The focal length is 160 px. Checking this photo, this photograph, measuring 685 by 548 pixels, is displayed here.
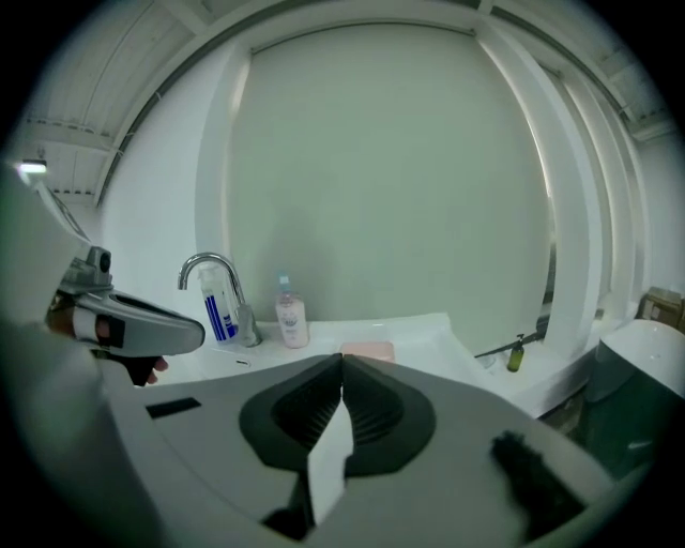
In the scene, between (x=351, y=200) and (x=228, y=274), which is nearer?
(x=228, y=274)

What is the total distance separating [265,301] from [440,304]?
68.7 cm

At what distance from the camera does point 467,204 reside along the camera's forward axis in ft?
1.584

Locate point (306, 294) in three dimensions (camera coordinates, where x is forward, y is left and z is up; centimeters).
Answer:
(59.8, 14.0, -7.3)

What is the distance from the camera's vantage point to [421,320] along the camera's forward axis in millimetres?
358

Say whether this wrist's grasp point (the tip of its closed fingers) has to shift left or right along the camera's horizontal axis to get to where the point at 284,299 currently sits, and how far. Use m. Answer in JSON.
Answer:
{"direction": "left", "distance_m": 0.124}

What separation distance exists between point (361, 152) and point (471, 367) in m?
0.692

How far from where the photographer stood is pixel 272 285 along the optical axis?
0.609 meters

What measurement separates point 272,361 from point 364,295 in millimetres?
366

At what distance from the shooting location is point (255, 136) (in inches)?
21.00

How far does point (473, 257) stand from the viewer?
509mm

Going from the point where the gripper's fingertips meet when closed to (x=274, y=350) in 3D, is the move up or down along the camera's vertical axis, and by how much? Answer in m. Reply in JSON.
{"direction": "down", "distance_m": 0.129}

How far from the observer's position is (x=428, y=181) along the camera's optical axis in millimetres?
490

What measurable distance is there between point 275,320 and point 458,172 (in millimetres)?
924

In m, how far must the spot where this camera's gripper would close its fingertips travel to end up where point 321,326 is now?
0.304

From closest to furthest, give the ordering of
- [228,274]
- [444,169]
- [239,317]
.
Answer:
[239,317]
[228,274]
[444,169]

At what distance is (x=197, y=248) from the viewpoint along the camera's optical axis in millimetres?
463

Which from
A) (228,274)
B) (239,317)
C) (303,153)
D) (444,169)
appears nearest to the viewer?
(239,317)

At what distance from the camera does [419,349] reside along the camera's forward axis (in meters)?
0.316

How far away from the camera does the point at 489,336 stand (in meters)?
0.545

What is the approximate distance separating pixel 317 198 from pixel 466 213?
1.804 feet

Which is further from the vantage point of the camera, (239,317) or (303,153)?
(303,153)

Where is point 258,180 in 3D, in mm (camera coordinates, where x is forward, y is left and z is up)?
(559, 348, 390)

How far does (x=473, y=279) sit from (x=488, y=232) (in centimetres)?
19.3

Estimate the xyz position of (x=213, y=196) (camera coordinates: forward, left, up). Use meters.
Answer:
(0.518, 0.534, 0.326)

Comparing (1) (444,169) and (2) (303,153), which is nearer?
(1) (444,169)

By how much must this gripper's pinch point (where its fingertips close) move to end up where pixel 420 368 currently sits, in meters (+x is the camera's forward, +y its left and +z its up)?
(0.156, -0.151, -0.123)
